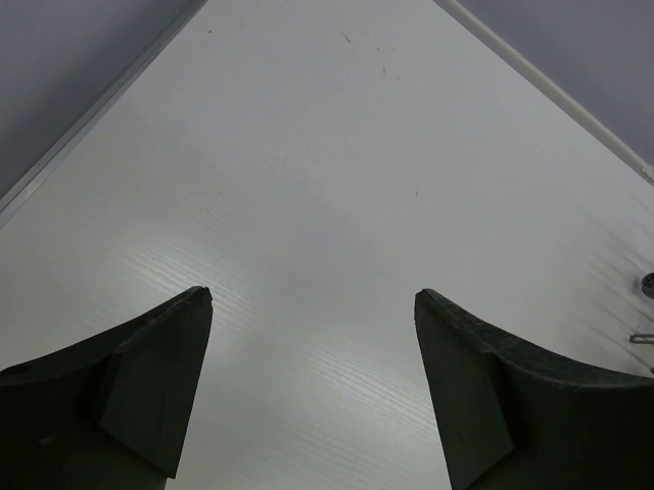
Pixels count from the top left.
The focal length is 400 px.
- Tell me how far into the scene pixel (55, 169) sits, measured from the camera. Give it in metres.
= 0.313
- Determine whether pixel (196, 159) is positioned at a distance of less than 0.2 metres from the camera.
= no
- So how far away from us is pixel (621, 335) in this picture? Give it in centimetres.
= 48.4
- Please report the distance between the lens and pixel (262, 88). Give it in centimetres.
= 38.7
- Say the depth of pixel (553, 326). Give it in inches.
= 17.7
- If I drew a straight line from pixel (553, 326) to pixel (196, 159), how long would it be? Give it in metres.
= 0.418
